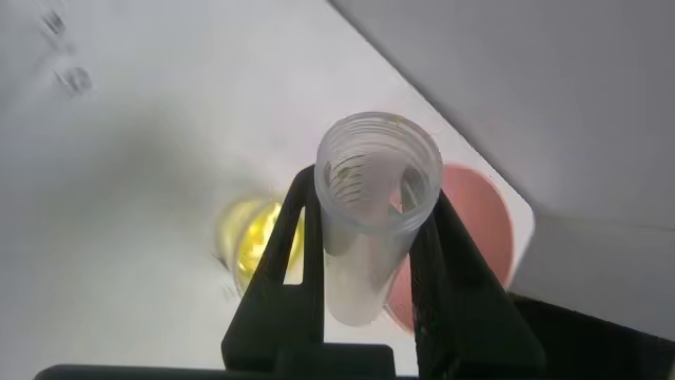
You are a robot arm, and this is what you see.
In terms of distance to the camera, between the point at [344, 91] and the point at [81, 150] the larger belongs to the point at [344, 91].
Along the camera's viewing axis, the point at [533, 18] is 230 mm out.
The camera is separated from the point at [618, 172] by 307 mm.
